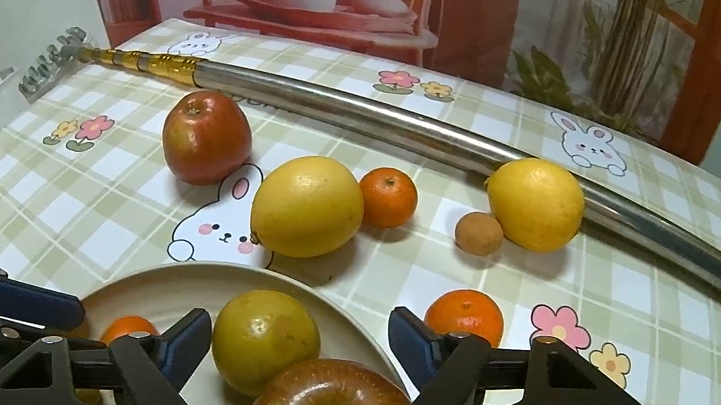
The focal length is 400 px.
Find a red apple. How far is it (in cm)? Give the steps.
Pixel: (207, 136)
Edges: (167, 164), (242, 111)
Size in pixels = √((242 - 167)² + (164 - 111)²) = 92 px
Real size ≈ 6.1 cm
Distance from the camera = focal length × real size / size in pixels = 400 × 6.1 / 92 = 26.5 cm
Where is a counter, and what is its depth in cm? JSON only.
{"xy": [104, 196], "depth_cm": 27.7}
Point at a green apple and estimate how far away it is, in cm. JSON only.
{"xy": [264, 341], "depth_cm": 14.9}
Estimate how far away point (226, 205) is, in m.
0.26
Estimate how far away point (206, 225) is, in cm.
25.1
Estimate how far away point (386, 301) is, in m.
0.21
